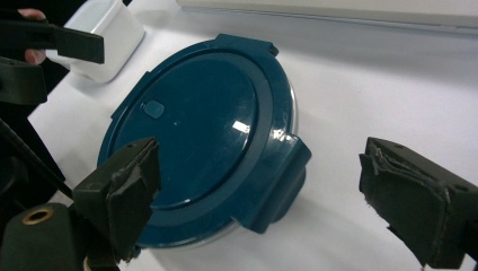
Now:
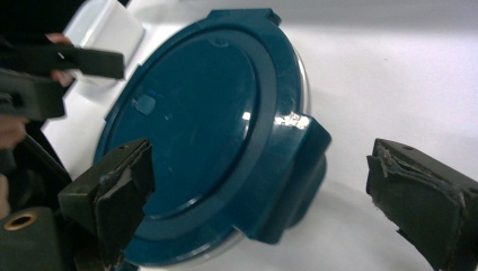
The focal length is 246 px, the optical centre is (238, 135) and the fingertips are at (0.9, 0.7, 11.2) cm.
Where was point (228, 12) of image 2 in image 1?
[234, 39]
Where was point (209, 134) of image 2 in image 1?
[213, 142]
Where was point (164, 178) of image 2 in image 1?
[170, 176]
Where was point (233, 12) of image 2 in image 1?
[239, 40]
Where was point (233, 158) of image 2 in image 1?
[233, 164]
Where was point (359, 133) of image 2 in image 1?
[333, 151]
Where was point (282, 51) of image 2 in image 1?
[279, 80]
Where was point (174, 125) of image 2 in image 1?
[181, 131]
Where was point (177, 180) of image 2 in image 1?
[182, 178]
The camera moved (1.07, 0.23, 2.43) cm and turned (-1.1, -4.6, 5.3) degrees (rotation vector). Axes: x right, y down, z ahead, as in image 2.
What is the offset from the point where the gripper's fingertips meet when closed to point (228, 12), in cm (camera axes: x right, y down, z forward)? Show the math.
Same point in image 1: (234, 39)
Lens distortion: small
Corrected for the turn = (234, 39) rotated by (1.1, 4.6, -5.3) degrees = (245, 33)
Shift in y = 33 − 12 = 21 px
Pixels from centre = 33 − 135 = -102 px
Depth = (focal length × move down − pixels from centre × move ahead) ÷ shift = (246 × 0.23 − (-102) × 2.43) ÷ 21 = (56.58 − (-247.86)) ÷ 21 = 304.44 ÷ 21 = 14.5 cm
Right of the camera = (x − centre x) × depth ÷ focal length = (228 − 238) × 14.5 ÷ 246 = -0.6 cm
Down from the camera = (y − centre y) × depth ÷ focal length = (12 − 135) × 14.5 ÷ 246 = -7.2 cm
From the fingertips = (right, down, depth) − fingertips = (-0.6, -7.2, 14.5) − (0.9, 0.7, 11.2) = (-1.5, -7.9, 3.3) cm
Would the fingertips close on that exact spot? no
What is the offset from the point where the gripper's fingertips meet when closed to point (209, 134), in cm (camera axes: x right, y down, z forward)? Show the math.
Same point in image 1: (213, 142)
Lens distortion: small
Corrected for the turn = (213, 142) rotated by (1.1, 4.6, -5.3) degrees = (233, 139)
Shift in x = 233 − 209 = 24 px
Pixels from centre = 233 − 238 = -5 px
Depth = (focal length × move right − pixels from centre × move ahead) ÷ shift = (246 × 1.07 − (-5) × 2.43) ÷ 24 = (263.22 − (-12.15)) ÷ 24 = 275.37 ÷ 24 = 11.5 cm
Right of the camera = (x − centre x) × depth ÷ focal length = (209 − 238) × 11.5 ÷ 246 = -1.4 cm
Down from the camera = (y − centre y) × depth ÷ focal length = (134 − 135) × 11.5 ÷ 246 = 0.0 cm
From the fingertips = (right, down, depth) − fingertips = (-1.4, 0.0, 11.5) − (0.9, 0.7, 11.2) = (-2.3, -0.7, 0.3) cm
Would the fingertips close on that exact spot? maybe
